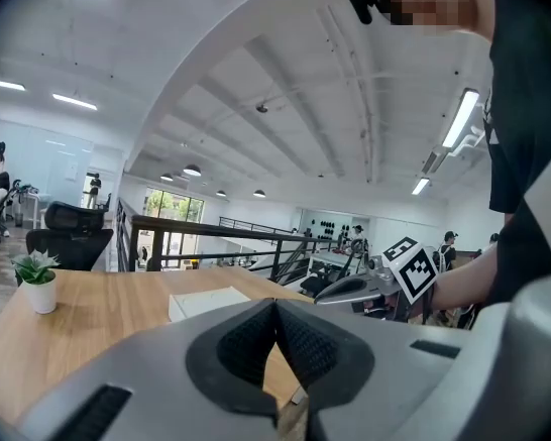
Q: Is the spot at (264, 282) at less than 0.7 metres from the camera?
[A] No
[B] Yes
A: [A]
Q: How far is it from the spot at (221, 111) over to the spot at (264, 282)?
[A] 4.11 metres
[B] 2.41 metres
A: [A]
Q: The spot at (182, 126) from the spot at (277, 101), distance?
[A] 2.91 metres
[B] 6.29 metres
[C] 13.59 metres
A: [A]
